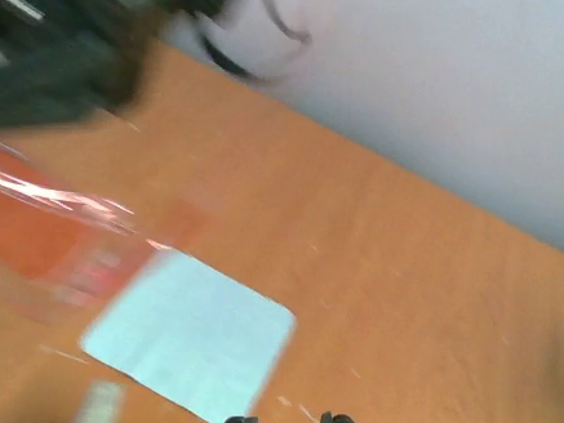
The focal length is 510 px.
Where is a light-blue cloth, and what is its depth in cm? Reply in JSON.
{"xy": [189, 332], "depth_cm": 42.0}
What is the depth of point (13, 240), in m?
0.430
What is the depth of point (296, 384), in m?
0.417
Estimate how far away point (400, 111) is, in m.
0.708
